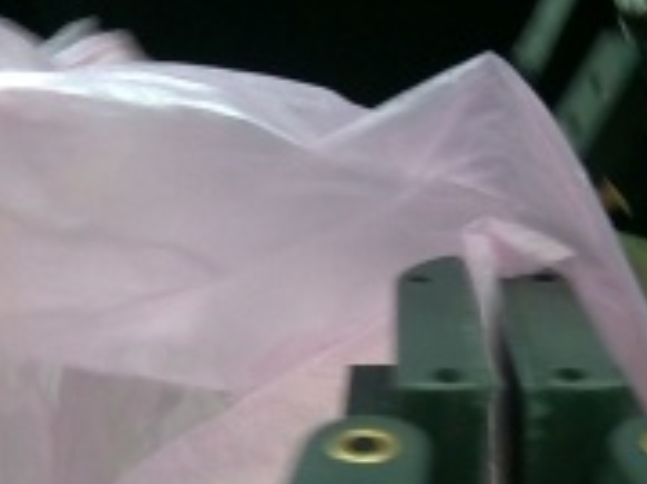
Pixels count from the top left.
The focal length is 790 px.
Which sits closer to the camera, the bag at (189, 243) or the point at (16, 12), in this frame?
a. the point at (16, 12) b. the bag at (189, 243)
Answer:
b
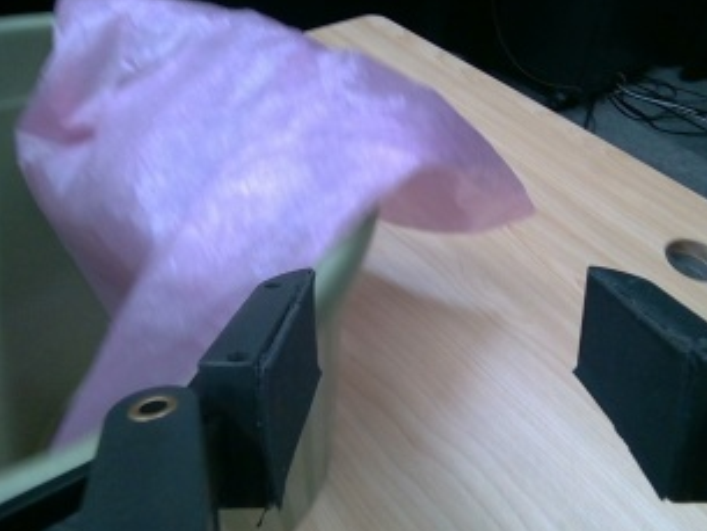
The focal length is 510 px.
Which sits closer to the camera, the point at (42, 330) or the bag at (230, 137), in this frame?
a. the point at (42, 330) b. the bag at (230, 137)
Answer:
b
